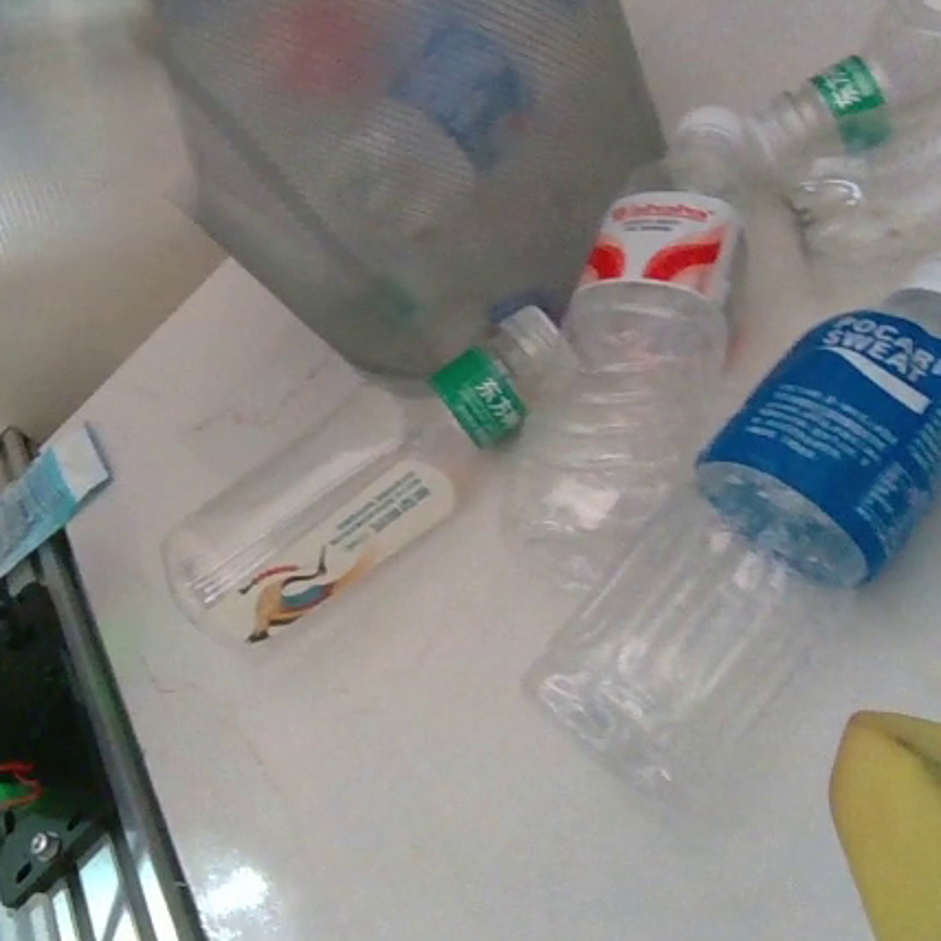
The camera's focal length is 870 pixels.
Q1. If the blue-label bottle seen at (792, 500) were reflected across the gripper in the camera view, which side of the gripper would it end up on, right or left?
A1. left

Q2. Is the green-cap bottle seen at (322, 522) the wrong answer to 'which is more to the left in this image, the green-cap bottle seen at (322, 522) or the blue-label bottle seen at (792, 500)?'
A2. no

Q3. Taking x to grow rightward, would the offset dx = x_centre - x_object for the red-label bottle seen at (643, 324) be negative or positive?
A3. negative

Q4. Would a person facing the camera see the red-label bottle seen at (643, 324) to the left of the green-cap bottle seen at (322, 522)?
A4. yes

